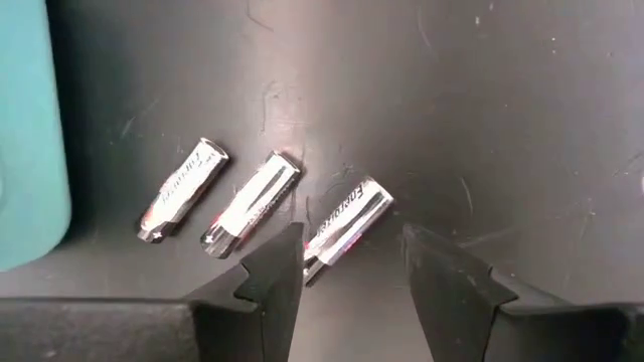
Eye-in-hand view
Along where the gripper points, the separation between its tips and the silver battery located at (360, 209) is 0.021 m.
